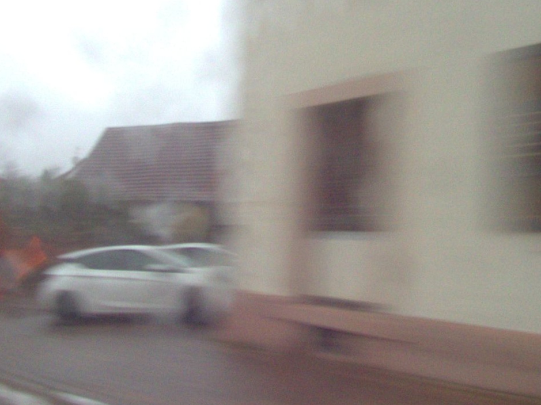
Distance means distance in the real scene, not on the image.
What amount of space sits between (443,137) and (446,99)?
0.35 m

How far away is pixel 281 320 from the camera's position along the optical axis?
698 centimetres

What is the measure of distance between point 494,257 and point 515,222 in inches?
13.7

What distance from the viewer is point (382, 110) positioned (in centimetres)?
635

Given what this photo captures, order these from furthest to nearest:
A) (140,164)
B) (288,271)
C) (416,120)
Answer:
(140,164) → (288,271) → (416,120)

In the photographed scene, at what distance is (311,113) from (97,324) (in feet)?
20.1

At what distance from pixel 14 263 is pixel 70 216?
2875 millimetres

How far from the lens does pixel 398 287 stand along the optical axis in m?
5.98

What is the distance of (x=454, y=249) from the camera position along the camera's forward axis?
564cm

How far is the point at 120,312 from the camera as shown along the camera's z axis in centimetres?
1024

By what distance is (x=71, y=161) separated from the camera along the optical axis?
6386 centimetres

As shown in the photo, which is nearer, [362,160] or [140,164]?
[362,160]

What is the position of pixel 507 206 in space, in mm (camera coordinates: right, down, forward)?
(2052, 43, 5333)

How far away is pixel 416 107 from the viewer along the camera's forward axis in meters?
6.01

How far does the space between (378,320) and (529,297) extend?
1.62 metres

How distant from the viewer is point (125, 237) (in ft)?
74.5

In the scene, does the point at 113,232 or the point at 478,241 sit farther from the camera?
the point at 113,232

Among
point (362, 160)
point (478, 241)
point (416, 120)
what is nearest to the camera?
point (478, 241)

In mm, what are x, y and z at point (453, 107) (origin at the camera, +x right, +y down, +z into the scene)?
(1701, -858, 5735)

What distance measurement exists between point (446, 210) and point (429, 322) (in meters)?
1.05

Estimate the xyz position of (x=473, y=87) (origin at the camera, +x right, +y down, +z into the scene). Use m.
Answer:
(1.83, -1.02, 5.60)

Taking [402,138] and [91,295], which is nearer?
[402,138]

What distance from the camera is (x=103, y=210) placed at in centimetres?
2255
